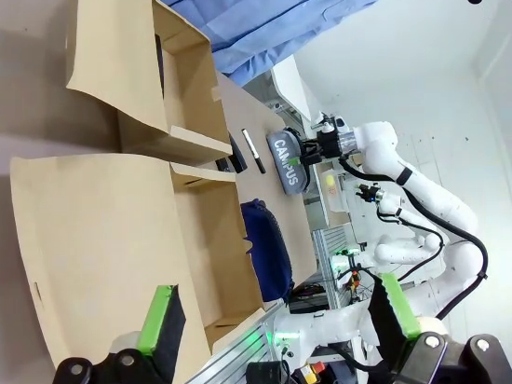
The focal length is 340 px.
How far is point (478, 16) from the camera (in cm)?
209.9
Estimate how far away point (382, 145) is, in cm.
94.9
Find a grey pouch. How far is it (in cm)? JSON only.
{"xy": [284, 144], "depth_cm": 106.1}
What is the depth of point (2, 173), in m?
0.26
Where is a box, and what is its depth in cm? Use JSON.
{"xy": [114, 56], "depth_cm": 29.6}
